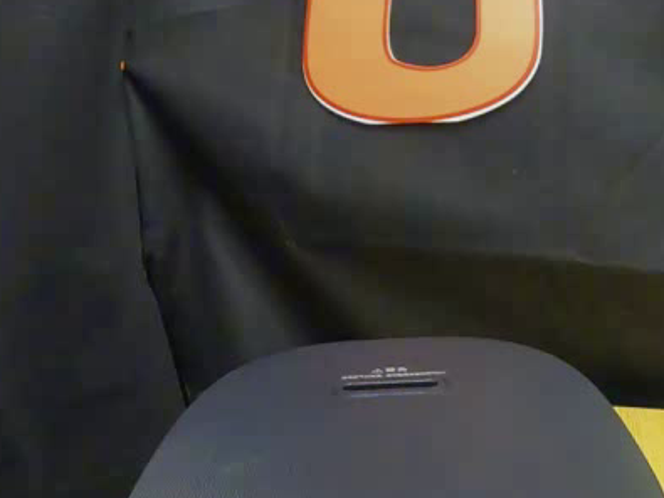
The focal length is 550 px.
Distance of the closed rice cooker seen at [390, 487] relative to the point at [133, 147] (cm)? roughly 68.0 centimeters
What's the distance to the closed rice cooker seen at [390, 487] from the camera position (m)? It's about 0.174 meters away.
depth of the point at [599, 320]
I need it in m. It's 0.502 meters away.
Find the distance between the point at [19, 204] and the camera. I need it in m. 0.643 meters or so.
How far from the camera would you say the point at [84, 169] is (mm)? Somewhere near 688 millimeters.
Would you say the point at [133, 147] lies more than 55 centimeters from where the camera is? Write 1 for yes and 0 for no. 1
